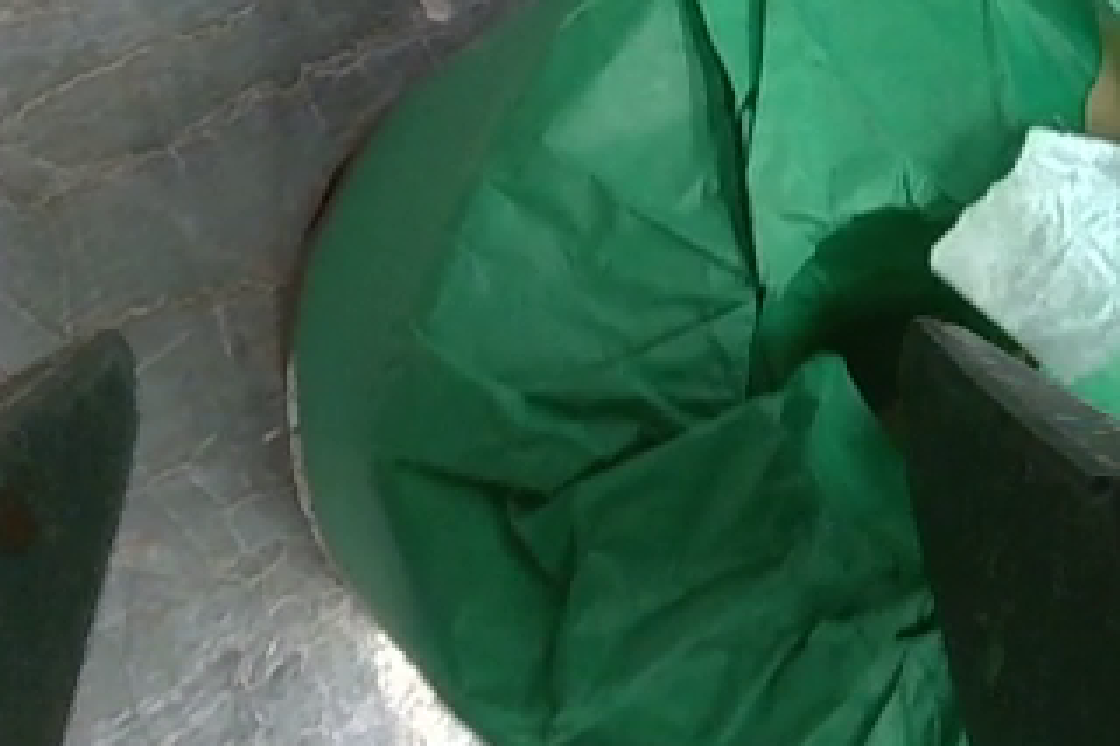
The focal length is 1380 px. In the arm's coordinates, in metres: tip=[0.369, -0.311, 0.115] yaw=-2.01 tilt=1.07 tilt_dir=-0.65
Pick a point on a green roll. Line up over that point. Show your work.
Green roll: at (600, 471)
Where the gripper would land: (515, 365)
Offset right in the picture: about 0.005 m
Offset up in the picture: about -0.011 m
Picture right, in the arm's axes = (cos(yaw), sin(yaw)) = (cos(-2.01), sin(-2.01)) = (-0.425, -0.905)
Picture up, in the arm's axes = (-sin(yaw), cos(yaw)) = (0.905, -0.425)
Move = offset right * picture right + offset up * picture up = 0.005 * (-0.425, -0.905) + (-0.011) * (0.905, -0.425) = (-0.012, 0.000) m
Target = tip + move = (0.369, -0.311) + (-0.012, 0.000) = (0.357, -0.311) m
Length of the move = sqrt((-0.012)^2 + 0.000^2) = 0.012 m
Lined up before moving (within 0.02 m)? 0.012 < 0.02, so yes
